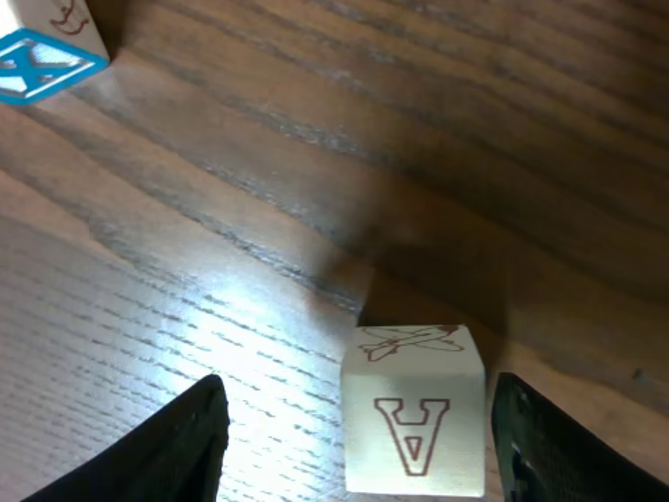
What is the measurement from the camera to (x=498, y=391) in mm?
91

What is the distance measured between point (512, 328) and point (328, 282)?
5.1 cm

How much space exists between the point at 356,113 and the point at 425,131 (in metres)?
0.019

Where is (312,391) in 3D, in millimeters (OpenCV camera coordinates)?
(-6, 41, 131)

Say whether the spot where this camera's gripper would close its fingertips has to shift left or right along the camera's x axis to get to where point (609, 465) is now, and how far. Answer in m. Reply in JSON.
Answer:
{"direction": "right", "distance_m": 0.033}

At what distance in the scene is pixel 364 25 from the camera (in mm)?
112

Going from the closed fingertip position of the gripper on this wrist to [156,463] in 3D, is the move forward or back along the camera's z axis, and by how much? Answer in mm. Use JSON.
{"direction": "back", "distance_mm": 30}

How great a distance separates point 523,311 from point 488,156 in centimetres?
4.2

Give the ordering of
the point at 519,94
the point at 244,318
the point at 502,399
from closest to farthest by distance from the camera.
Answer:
the point at 502,399 < the point at 519,94 < the point at 244,318

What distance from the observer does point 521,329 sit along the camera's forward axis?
119 mm

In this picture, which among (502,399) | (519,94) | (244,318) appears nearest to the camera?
(502,399)

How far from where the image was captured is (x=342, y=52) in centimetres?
11.4

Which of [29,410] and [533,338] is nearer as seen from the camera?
[533,338]

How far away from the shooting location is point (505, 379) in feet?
0.292

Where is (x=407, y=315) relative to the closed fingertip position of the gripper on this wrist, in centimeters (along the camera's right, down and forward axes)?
(1.6, -1.7, 2.9)

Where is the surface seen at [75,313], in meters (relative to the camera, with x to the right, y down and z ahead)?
(-0.078, 0.019, 0.138)

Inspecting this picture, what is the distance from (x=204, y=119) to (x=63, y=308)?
0.238 feet

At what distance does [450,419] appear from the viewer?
0.091 m

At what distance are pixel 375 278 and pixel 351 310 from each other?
0.011 m

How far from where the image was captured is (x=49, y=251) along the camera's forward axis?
0.136m

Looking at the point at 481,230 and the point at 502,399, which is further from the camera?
the point at 481,230

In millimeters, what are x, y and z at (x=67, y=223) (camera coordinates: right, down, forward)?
(-77, -8, 134)

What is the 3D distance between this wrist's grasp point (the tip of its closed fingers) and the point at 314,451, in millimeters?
48

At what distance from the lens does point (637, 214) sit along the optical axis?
11.0cm

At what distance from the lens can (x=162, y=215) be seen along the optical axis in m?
0.129

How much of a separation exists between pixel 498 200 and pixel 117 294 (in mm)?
111
